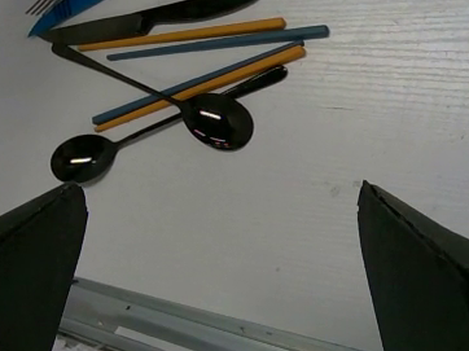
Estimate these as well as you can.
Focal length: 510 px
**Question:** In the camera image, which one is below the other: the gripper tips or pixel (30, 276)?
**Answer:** Pixel (30, 276) appears below the gripper tips in the camera image.

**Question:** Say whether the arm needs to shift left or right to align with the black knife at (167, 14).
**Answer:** The black knife at (167, 14)? left.

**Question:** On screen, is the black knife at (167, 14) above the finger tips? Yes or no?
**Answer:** Yes.

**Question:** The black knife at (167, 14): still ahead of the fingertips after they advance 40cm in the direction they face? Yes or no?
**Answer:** No.

